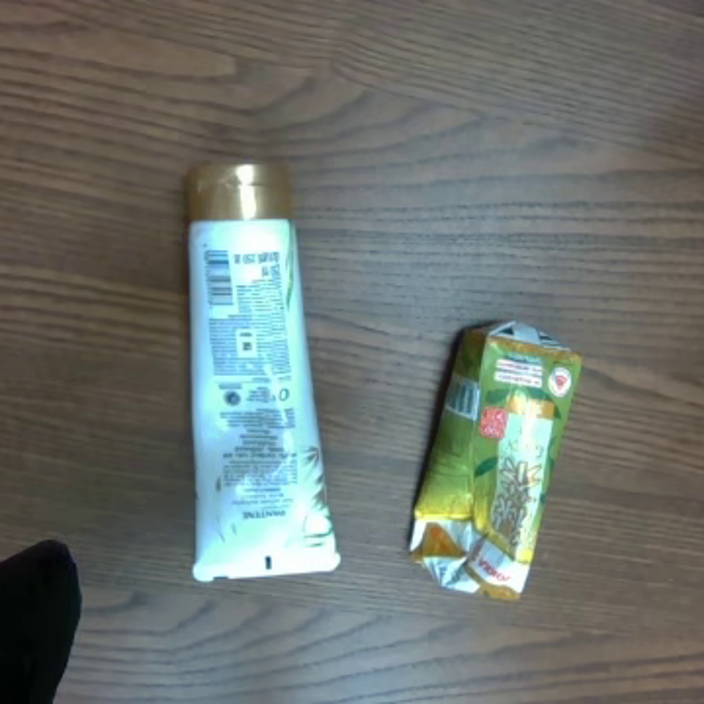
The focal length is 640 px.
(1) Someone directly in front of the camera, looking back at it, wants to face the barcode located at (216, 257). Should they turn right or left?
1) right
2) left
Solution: 1
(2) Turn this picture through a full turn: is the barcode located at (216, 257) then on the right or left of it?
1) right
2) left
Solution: 2
